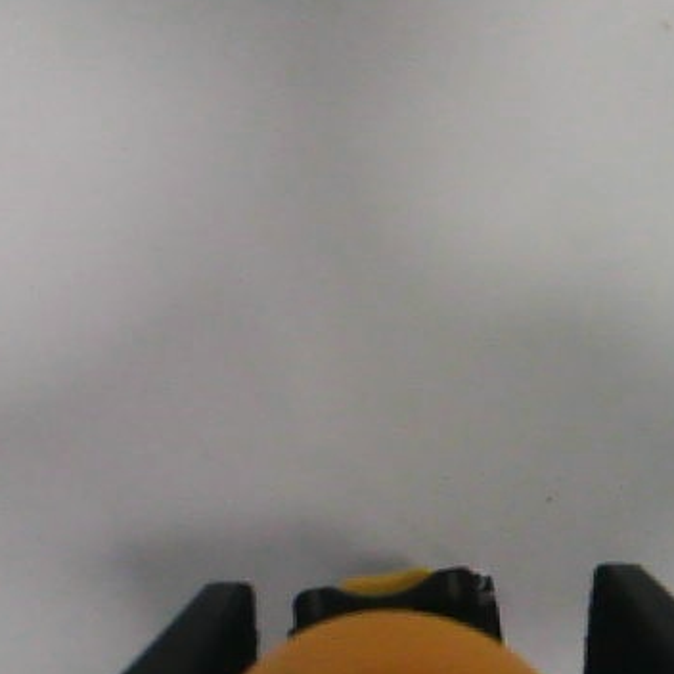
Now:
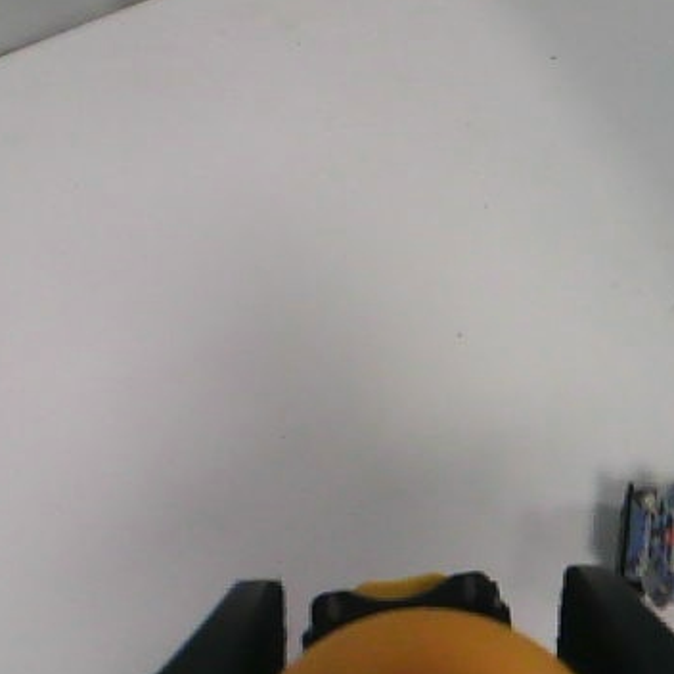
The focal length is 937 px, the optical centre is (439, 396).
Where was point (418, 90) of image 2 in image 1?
out of view
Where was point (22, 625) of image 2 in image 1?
out of view
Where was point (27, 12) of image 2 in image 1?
out of view
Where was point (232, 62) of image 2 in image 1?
out of view
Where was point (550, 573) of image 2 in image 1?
out of view
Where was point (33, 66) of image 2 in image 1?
out of view
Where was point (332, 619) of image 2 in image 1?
on the gripper
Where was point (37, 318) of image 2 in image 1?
out of view
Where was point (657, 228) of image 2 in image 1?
out of view
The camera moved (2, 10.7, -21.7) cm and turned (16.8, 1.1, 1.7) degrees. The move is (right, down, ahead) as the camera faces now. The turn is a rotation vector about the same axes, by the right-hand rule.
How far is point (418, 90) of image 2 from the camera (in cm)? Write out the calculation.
In image 1: out of view, so can't triangulate
Depth ≈ 41.3 cm
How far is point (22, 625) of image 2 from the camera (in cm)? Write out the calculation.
In image 1: out of view, so can't triangulate
Depth ≈ 32.6 cm
